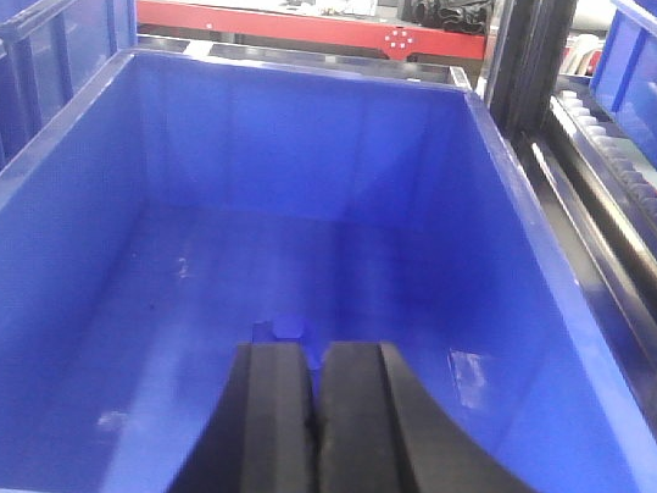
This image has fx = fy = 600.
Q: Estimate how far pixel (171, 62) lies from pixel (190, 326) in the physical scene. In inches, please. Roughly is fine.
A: 10 inches
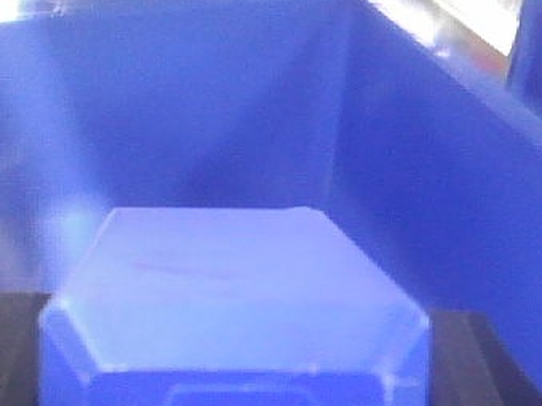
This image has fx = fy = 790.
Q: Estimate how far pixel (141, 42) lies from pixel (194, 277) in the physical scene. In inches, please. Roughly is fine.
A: 19 inches
